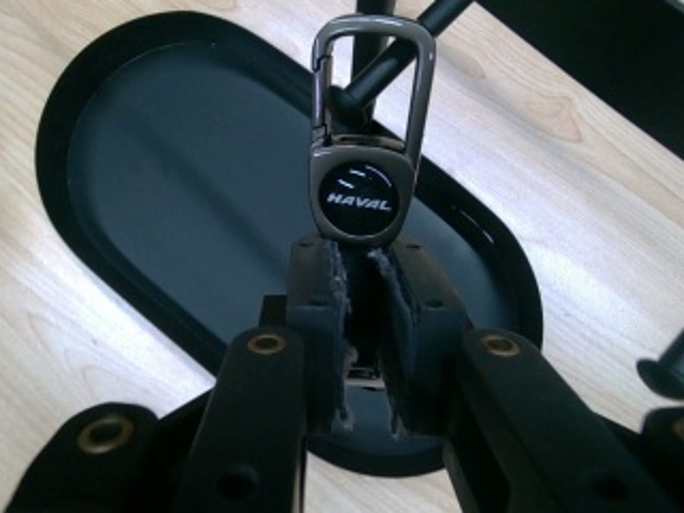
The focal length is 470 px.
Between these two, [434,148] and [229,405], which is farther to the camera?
[434,148]

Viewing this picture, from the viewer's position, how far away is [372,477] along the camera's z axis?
0.256m

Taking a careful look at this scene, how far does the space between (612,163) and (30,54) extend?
1.159ft

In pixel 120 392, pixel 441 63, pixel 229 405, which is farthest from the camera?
pixel 441 63

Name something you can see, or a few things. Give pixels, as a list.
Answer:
- key fob [358,197]

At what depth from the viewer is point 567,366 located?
264 millimetres

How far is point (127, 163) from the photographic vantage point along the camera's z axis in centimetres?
26.6

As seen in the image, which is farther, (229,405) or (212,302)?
(212,302)

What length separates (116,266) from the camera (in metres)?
0.260

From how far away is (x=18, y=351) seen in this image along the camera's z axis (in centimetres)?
25.8

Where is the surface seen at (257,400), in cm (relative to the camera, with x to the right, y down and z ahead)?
(-1.1, 1.9, 6.1)

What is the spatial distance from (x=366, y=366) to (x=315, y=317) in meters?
0.026

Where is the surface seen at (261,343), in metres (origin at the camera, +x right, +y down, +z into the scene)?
(-0.013, 0.014, 0.075)

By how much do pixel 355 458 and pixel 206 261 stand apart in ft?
0.445

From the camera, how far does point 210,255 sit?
0.263 m

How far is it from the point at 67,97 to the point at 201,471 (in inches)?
10.70

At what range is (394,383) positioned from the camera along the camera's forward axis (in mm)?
87

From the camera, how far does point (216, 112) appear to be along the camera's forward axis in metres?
0.269
